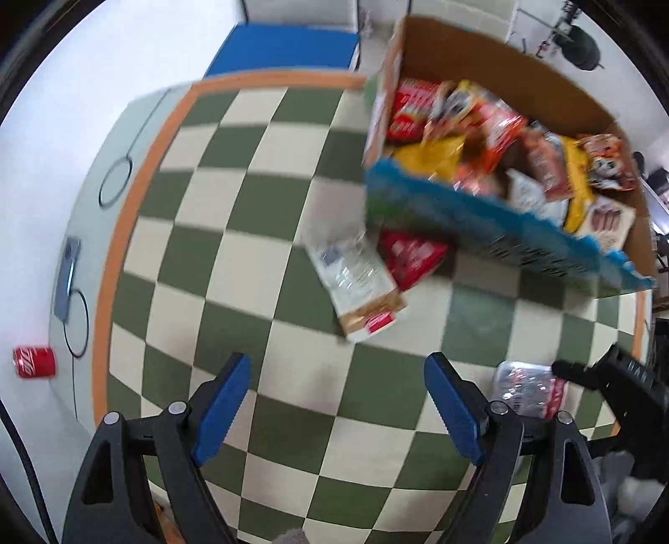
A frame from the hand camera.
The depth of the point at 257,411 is 8.4 inches.
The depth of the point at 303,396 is 8.4 inches.
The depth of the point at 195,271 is 9.4 inches.
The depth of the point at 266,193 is 9.6 inches.
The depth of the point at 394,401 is 8.2 inches.
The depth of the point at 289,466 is 8.0 inches.
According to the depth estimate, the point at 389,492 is 7.6 inches from the camera.
